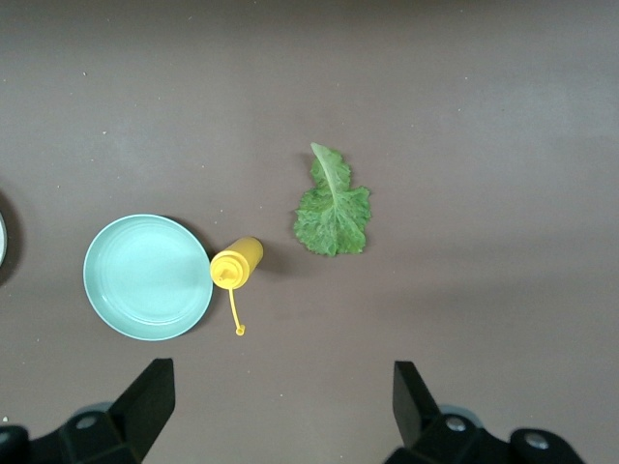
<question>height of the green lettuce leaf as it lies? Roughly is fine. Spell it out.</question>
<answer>thirty-seven millimetres</answer>
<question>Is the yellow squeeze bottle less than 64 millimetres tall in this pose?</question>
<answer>nope</answer>
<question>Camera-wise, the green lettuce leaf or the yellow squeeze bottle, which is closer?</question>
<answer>the yellow squeeze bottle</answer>
